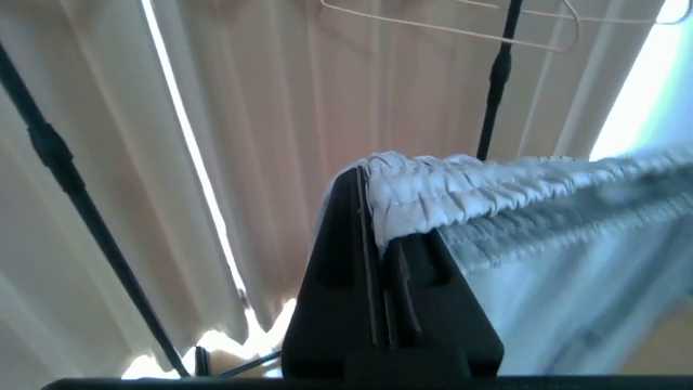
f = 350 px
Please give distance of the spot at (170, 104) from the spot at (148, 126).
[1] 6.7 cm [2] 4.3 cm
[1]
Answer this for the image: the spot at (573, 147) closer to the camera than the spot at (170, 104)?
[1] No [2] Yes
[1]
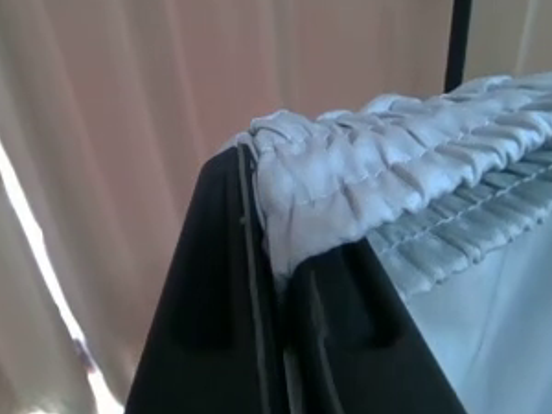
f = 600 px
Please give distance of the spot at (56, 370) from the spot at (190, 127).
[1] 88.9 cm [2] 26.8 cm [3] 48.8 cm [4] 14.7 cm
[3]
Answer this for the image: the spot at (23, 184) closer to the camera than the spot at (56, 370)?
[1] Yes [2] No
[1]
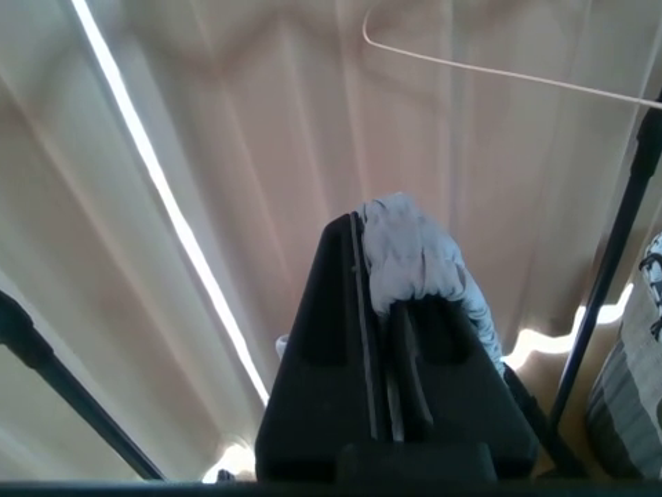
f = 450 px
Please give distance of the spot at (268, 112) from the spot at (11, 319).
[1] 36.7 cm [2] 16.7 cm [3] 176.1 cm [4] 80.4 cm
[1]
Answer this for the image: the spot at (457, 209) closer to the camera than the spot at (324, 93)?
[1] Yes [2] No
[2]
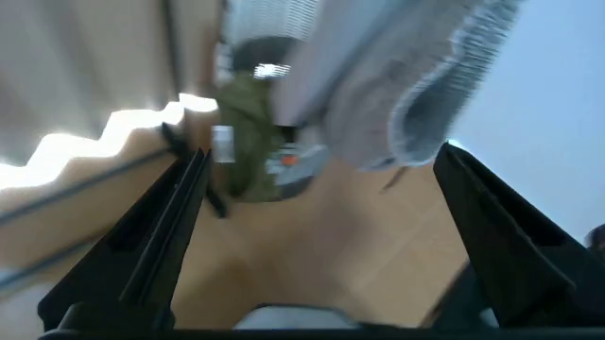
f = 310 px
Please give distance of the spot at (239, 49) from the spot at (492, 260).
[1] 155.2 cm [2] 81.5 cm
[2]
